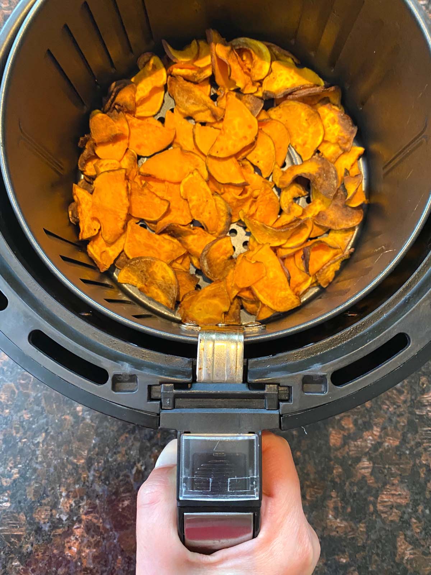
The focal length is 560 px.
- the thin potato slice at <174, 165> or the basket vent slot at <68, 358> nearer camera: The basket vent slot
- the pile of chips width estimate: 19 cm
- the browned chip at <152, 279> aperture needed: 2 cm
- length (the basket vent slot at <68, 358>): 5 cm
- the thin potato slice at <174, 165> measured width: 2 cm
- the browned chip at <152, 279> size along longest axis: 4 cm
